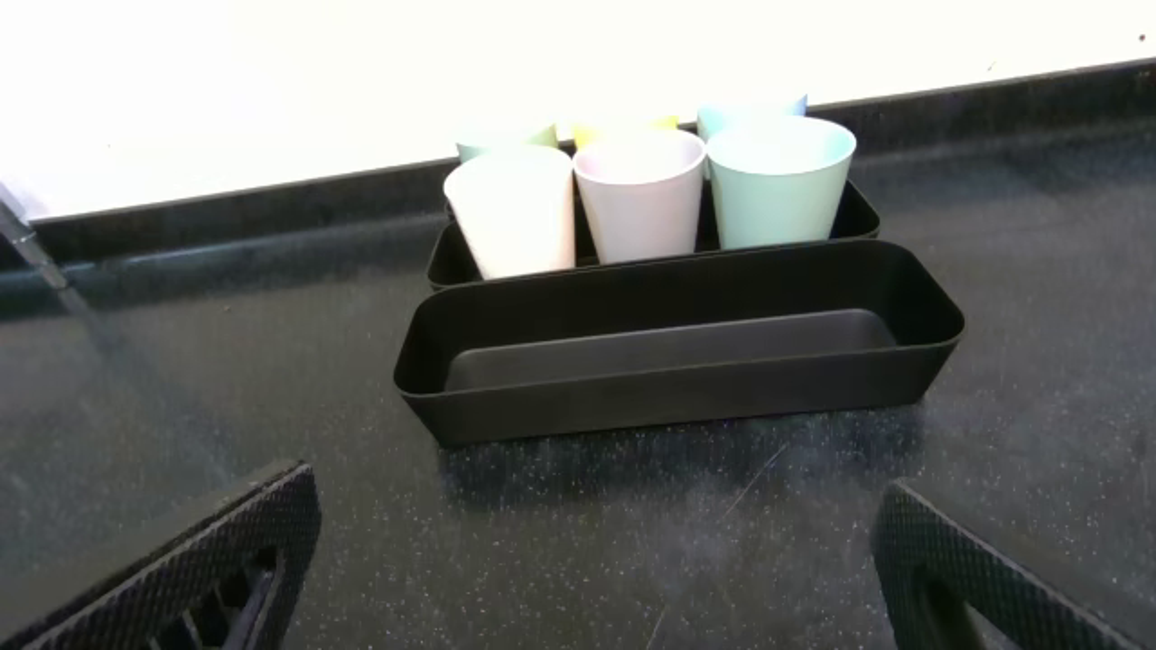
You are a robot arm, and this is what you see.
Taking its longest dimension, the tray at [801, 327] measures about 264 millimeters.
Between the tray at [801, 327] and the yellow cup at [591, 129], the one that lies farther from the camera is the yellow cup.
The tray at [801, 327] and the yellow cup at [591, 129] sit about 191 millimeters from each other.
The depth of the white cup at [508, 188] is 365 millimeters.
